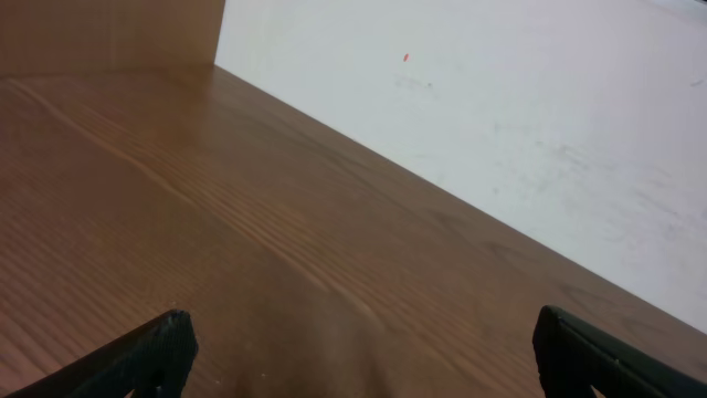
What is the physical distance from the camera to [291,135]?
0.583 m

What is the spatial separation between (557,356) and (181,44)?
712 millimetres

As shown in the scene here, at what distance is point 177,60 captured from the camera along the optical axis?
0.630 m

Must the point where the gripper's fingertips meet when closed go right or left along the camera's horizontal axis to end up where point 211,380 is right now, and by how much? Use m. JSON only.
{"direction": "left", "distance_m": 0.094}

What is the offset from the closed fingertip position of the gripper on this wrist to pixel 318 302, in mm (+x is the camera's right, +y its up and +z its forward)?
(-33, -58, 227)

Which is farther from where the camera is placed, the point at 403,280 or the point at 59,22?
the point at 59,22

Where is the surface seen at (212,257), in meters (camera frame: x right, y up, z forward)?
(-0.128, -0.051, 0.320)

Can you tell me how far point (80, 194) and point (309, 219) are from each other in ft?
0.722

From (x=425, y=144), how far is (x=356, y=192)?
178 mm

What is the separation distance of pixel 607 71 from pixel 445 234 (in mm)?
308

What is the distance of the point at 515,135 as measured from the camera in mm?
549

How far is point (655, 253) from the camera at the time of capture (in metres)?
0.530

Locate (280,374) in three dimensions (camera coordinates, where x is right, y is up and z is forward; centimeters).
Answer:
(-5.5, -12.5, 25.5)

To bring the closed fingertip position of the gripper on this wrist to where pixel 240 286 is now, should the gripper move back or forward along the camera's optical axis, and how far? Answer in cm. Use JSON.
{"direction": "forward", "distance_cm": 21.0}

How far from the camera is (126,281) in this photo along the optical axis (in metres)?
0.269

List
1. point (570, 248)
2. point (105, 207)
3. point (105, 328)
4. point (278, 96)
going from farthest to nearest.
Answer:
point (278, 96) → point (570, 248) → point (105, 207) → point (105, 328)

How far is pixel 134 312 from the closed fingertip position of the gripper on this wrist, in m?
0.227

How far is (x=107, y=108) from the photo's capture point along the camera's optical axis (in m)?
0.448

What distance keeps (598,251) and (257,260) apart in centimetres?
52.5

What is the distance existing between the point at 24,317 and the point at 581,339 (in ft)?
0.989

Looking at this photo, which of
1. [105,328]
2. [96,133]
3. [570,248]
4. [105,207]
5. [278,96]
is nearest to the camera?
[105,328]

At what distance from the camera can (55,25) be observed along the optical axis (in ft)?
1.440

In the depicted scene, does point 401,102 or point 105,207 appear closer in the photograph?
point 105,207

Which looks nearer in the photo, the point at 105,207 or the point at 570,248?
the point at 105,207

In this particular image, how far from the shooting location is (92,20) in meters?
0.473

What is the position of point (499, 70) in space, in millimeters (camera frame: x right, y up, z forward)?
(212, 191, 526)

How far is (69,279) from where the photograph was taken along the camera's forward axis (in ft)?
0.836
